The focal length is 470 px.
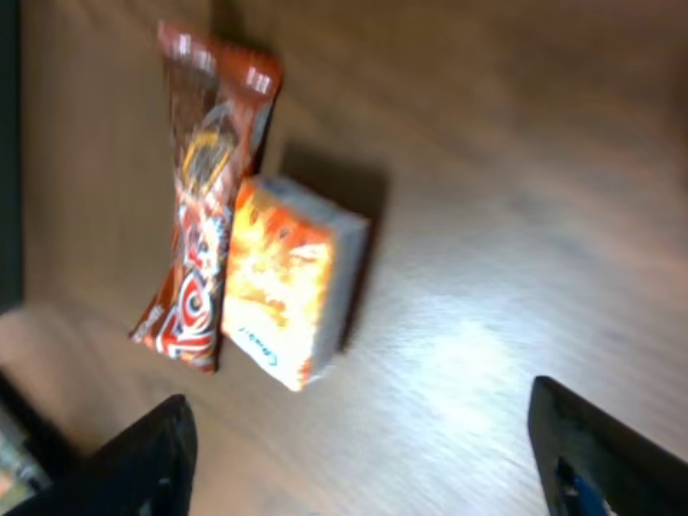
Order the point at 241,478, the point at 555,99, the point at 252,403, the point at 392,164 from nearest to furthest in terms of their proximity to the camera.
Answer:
the point at 555,99, the point at 392,164, the point at 252,403, the point at 241,478

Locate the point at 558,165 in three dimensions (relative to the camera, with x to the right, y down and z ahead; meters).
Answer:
(0.064, -0.028, 0.138)

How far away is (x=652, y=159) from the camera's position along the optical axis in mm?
125

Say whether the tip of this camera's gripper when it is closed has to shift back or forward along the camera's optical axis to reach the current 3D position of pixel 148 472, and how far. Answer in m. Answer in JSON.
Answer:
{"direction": "back", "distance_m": 0.024}

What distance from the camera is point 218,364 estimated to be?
0.873ft

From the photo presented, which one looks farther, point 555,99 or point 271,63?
point 271,63

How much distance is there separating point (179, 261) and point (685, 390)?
210mm

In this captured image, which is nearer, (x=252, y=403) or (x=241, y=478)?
(x=252, y=403)

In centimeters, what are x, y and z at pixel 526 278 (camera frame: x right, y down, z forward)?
(6.1, 0.7, 15.3)

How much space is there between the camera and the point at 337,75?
0.17m

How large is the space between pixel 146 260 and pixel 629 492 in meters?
0.27

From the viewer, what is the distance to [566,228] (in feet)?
0.47

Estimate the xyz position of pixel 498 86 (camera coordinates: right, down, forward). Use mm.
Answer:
(47, -53, 142)

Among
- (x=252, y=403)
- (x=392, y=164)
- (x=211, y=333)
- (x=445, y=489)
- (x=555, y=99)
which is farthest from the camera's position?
(x=252, y=403)

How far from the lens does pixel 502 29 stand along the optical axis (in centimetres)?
13.7

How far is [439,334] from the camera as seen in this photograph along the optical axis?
0.18 m

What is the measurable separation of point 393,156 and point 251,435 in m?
0.19

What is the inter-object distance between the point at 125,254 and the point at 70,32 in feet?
0.42

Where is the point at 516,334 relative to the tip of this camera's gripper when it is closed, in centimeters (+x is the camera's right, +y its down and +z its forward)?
(5.9, -0.8, 6.6)

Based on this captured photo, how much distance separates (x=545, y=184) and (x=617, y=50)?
0.04 meters

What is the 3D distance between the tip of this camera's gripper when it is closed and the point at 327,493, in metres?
0.17

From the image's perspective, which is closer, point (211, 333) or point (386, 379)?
point (386, 379)

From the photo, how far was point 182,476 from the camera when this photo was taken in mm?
86

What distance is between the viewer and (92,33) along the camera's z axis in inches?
9.81

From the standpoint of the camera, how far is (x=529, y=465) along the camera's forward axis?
0.17 metres

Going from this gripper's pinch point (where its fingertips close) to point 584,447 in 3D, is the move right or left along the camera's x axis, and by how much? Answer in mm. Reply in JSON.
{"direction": "right", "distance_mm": 36}
